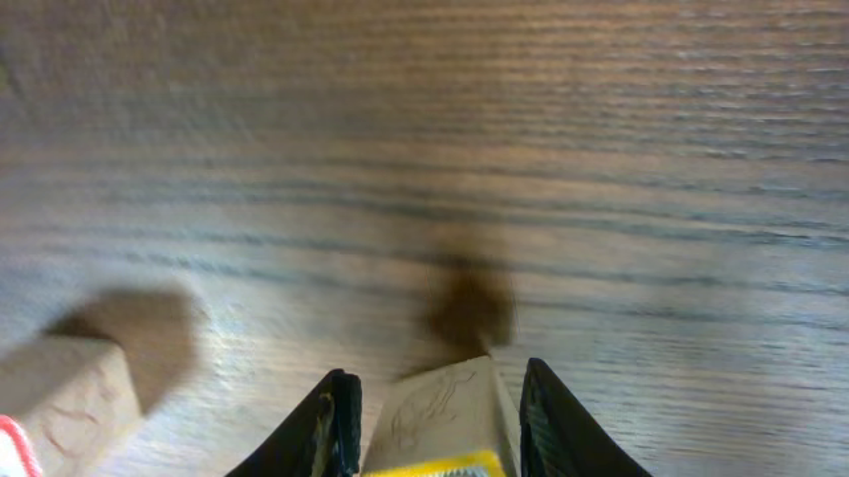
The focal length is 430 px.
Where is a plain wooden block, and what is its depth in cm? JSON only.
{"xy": [69, 399], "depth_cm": 10.8}
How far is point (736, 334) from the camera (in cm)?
9.9
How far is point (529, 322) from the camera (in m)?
0.105
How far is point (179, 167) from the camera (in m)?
0.103
